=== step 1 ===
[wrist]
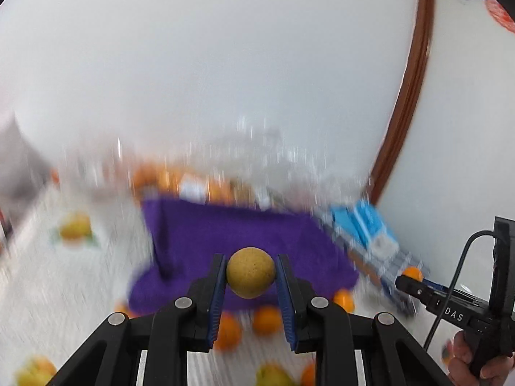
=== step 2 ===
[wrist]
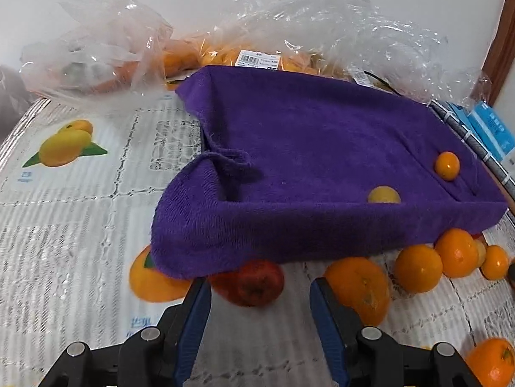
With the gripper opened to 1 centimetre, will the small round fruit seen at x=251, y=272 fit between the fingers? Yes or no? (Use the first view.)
No.
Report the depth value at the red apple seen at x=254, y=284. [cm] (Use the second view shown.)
Around 12.6 centimetres.
